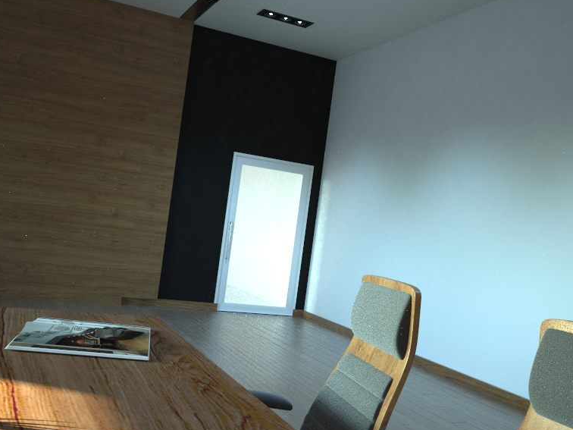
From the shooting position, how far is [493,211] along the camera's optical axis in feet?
20.1

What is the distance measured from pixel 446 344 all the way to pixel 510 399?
3.38ft

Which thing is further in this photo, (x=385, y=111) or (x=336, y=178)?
(x=336, y=178)

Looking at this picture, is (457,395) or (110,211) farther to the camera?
(110,211)

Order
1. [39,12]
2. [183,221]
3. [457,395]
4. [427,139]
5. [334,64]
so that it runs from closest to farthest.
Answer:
[457,395] → [427,139] → [39,12] → [183,221] → [334,64]

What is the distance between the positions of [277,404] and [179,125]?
22.7ft

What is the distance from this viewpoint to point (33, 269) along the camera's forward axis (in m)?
8.14

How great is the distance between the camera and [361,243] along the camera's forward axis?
8323 millimetres

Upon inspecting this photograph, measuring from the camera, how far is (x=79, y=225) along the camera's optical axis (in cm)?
833

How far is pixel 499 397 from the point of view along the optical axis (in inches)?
224

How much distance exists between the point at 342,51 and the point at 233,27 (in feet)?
5.00

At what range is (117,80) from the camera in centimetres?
844

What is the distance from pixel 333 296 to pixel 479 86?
3.51 m

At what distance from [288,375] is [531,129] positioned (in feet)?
9.85

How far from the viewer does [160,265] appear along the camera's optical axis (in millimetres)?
8717

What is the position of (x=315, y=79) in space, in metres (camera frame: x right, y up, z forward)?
(0.42, 1.93, 9.57)

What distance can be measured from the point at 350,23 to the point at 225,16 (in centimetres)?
157

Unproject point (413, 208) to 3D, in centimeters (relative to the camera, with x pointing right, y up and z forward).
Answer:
(140, 7, 736)

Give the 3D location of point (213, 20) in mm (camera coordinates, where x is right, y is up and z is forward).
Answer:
(-923, 2459, 8617)

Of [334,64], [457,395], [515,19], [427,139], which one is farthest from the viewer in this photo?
[334,64]

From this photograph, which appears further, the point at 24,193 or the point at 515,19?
the point at 24,193

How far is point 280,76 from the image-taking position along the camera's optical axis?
937 cm

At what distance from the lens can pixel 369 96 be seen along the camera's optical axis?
8638 millimetres
